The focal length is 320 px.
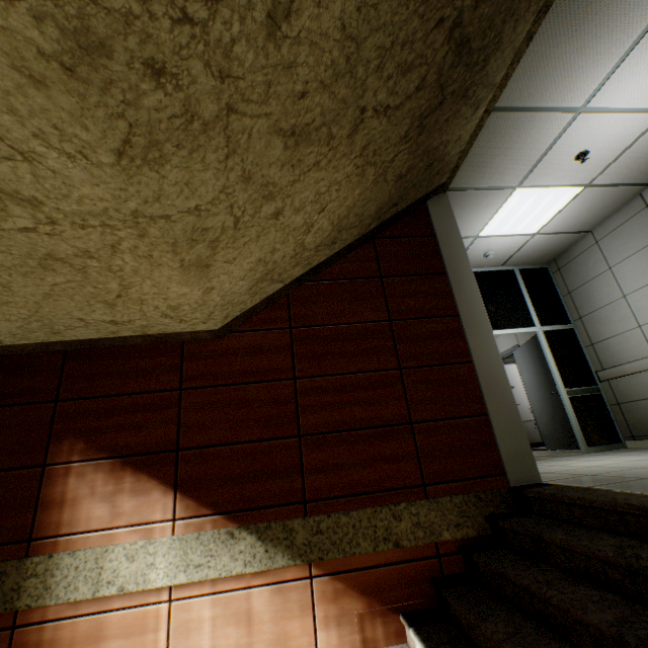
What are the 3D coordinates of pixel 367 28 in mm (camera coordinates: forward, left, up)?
(1521, -202, 1385)

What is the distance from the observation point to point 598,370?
5.33 metres

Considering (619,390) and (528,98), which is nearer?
(528,98)

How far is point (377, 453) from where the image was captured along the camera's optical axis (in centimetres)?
278

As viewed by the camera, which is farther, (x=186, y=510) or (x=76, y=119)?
(x=186, y=510)

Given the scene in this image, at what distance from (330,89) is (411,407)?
247 centimetres

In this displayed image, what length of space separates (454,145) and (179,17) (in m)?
2.84

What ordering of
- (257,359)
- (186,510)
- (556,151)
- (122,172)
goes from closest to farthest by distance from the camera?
(122,172) → (186,510) → (257,359) → (556,151)

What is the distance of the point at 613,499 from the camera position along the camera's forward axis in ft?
6.15

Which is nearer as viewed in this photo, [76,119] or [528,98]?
[76,119]

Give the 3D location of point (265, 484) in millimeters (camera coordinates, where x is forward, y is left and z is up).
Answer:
(2621, 471, -1298)

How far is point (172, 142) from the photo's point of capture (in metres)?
1.33

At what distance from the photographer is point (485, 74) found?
99.6 inches

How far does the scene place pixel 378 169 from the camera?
257cm

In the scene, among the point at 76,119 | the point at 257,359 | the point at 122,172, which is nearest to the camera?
the point at 76,119

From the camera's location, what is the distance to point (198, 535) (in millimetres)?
2430

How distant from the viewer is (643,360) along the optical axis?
461 centimetres

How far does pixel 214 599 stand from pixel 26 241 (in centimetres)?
257

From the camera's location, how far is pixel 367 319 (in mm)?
3256

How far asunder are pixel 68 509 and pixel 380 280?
10.8 ft

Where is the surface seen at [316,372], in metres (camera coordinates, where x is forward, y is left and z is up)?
(3.01, 0.07, -0.45)

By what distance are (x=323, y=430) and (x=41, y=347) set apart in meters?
2.54

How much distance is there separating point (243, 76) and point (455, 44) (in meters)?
1.53
